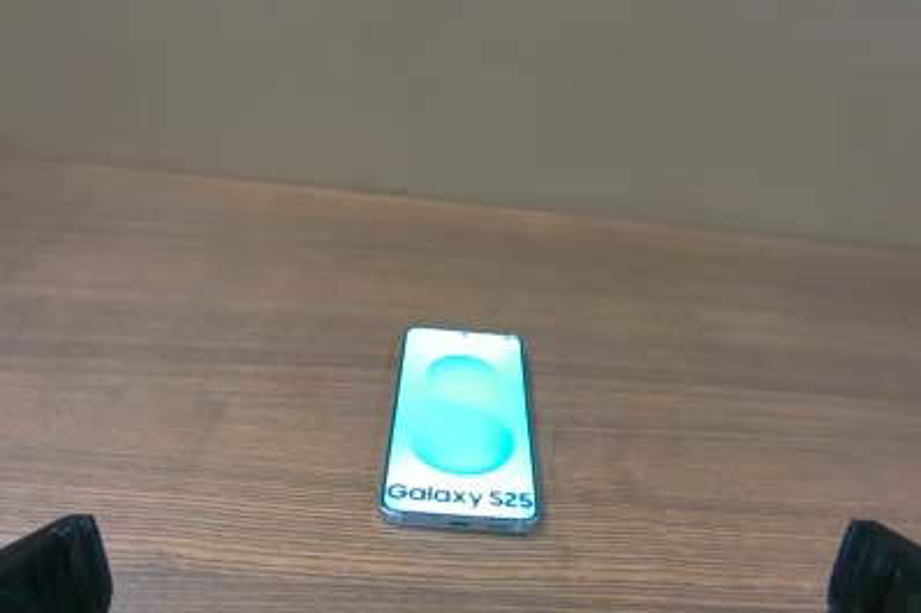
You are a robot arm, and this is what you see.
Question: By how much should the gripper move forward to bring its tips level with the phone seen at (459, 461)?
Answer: 8.1 in

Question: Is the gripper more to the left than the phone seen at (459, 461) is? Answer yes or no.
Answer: no

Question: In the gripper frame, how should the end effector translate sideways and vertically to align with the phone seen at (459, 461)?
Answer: left: 0.4 in and down: 5.9 in

